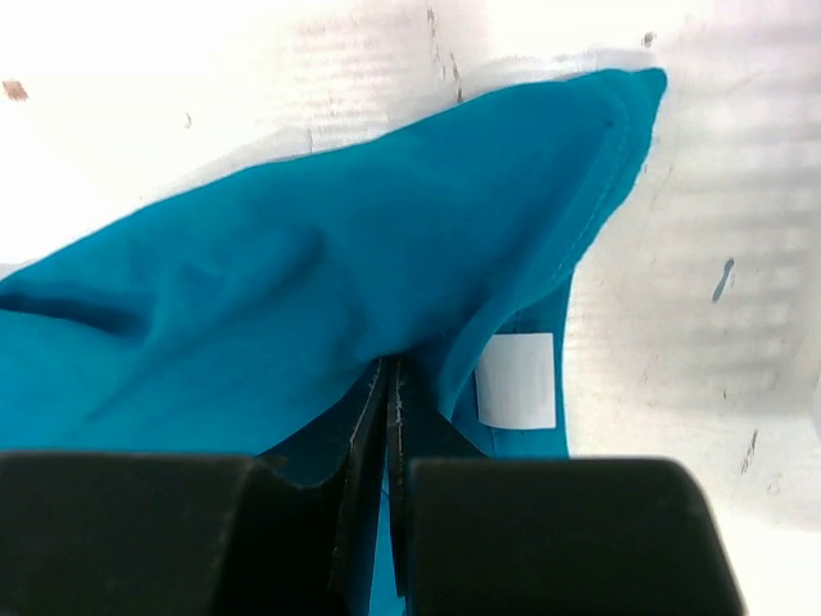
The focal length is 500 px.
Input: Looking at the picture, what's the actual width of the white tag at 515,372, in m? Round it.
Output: That'd be about 0.02 m.
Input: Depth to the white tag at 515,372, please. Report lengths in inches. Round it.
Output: Depth: 6 in.
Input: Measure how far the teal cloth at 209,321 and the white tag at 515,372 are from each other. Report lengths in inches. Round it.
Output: About 3 in, straight-line.
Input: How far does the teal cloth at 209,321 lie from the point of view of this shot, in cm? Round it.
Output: Approximately 14 cm.
